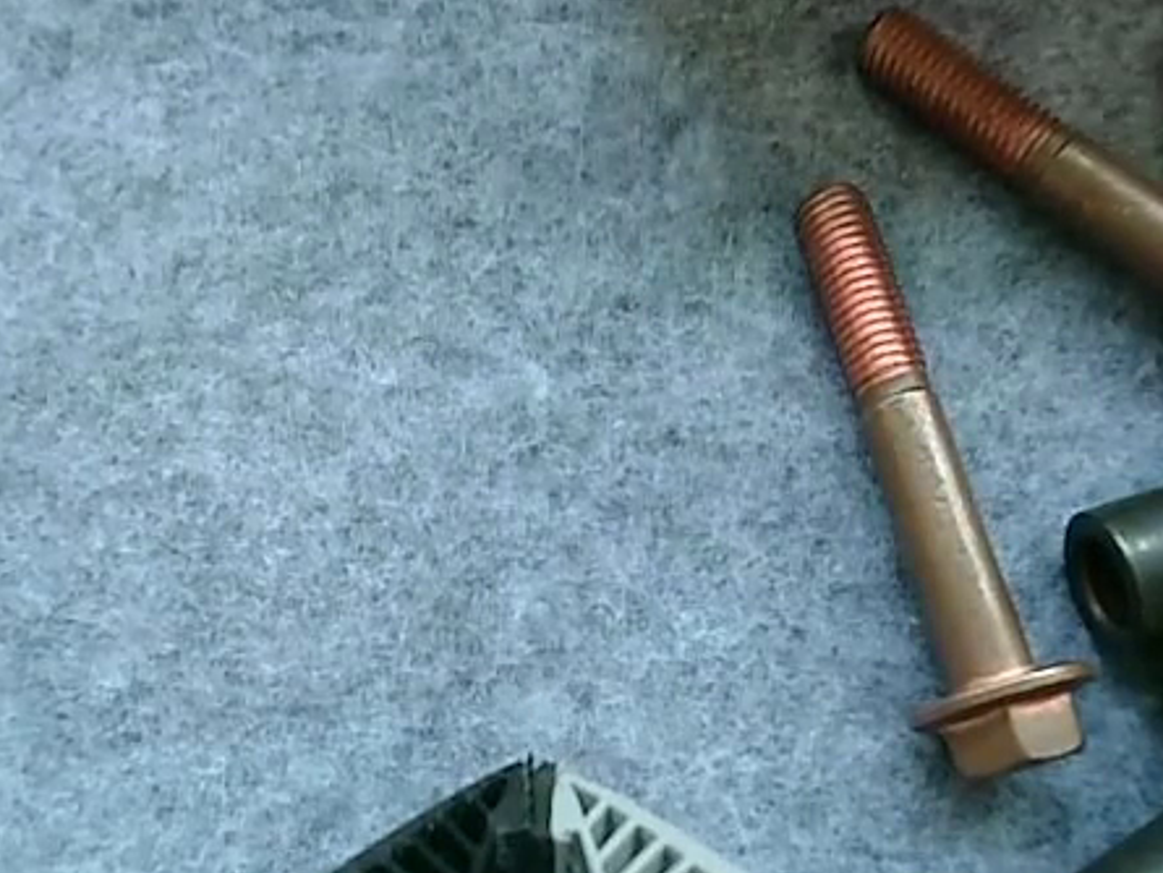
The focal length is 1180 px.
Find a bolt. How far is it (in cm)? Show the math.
Pixel: (939, 542)
Endpoints: (813, 284), (1031, 762)
Apparent size = √((1031 − 813)² + (762 − 284)²) = 525 px
Physical size ≈ 6.0 cm
Depth = focal length × physical size ÷ apparent size = 1180 × 6.0 ÷ 525 = 13.5 cm
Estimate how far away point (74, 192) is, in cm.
14.3
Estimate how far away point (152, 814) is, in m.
0.134
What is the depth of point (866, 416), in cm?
13.4
